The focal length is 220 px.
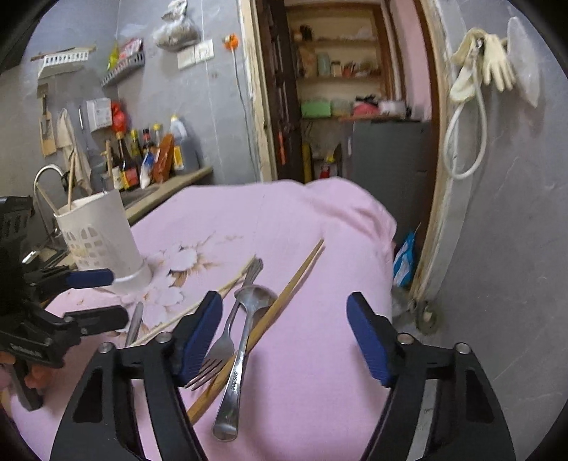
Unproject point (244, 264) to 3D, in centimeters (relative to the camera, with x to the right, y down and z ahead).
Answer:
(-4.6, 3.4, 26.3)

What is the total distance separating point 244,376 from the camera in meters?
0.14

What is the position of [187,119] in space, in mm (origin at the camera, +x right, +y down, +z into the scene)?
(-389, -487, 750)

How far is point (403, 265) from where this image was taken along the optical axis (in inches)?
41.18

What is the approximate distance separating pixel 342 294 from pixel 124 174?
920mm

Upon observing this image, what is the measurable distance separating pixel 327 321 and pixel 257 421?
0.330ft

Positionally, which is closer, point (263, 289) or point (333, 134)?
point (263, 289)

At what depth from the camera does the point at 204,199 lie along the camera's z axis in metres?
0.47

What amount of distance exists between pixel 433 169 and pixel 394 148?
300 millimetres

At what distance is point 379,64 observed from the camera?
4.428ft

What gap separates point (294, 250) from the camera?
27.2 cm

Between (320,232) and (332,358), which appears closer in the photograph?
(332,358)

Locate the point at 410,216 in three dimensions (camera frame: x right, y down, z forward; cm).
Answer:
(74.9, -11.7, 111.5)

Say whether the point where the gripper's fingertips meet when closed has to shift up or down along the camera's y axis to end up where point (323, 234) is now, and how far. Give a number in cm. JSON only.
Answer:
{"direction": "up", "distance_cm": 4.0}

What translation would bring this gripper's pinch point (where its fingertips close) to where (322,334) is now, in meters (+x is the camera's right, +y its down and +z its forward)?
(0.032, 0.043, 0.034)

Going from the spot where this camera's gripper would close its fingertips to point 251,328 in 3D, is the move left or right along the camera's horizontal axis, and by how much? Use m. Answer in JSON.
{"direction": "left", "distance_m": 0.026}

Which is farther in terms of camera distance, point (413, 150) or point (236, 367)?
point (413, 150)

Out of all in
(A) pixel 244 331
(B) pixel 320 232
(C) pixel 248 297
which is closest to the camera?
(A) pixel 244 331

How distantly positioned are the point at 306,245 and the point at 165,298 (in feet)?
0.61

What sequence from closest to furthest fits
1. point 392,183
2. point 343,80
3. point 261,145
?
1. point 261,145
2. point 392,183
3. point 343,80

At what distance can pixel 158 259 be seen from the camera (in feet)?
0.95

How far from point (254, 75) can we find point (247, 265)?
720 mm

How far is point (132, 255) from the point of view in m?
0.23

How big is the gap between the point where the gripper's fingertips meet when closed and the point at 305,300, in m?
0.08

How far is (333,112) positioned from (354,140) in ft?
3.00

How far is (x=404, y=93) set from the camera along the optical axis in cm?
126.7

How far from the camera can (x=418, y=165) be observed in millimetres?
970
